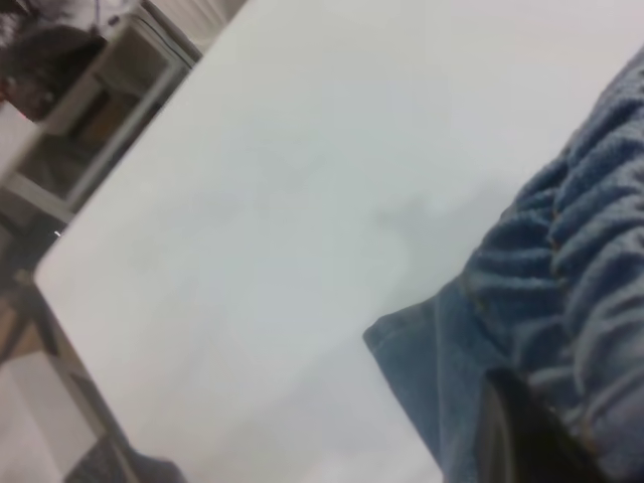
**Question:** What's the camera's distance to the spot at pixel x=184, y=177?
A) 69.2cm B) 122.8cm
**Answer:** A

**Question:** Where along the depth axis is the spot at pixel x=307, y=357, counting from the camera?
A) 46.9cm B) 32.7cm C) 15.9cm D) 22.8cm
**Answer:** A

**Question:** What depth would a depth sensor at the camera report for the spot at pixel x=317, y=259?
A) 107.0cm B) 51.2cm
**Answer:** B

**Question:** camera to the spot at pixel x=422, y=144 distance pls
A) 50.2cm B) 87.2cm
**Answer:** A

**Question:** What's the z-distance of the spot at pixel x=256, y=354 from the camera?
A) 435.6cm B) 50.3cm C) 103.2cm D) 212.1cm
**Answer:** B

